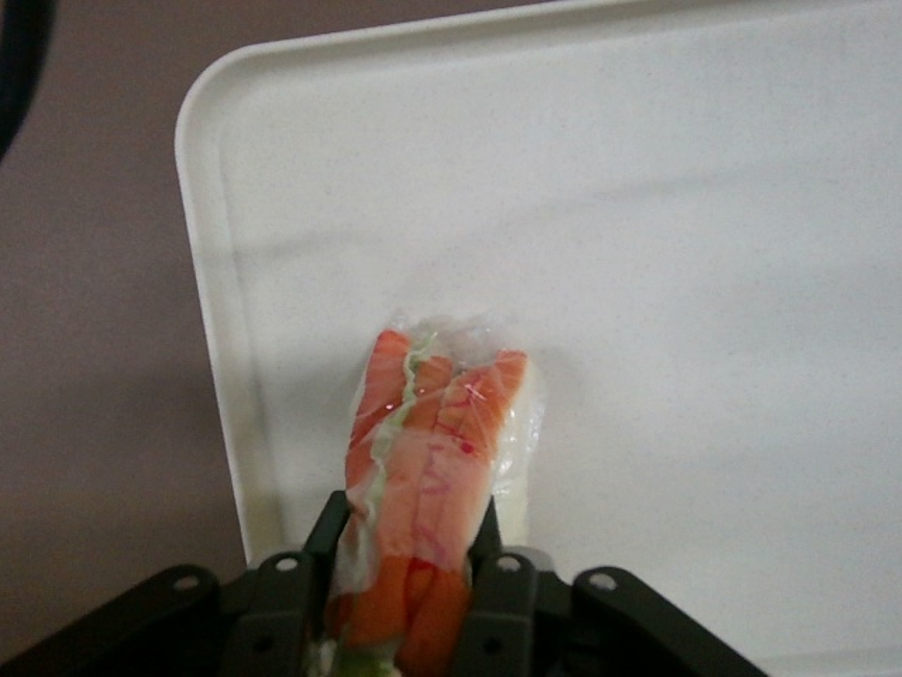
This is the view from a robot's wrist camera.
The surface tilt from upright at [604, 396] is 90°.
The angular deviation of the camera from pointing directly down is 6°.
